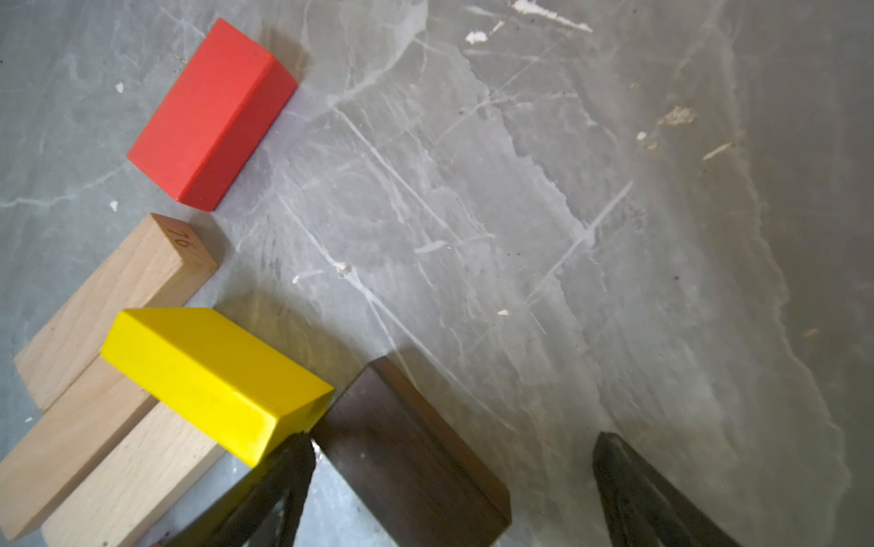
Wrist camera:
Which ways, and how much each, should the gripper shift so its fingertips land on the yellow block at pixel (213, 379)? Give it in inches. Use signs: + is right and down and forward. -2.6, -1.0, 0.1
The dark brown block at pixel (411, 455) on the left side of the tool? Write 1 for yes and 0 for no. 1
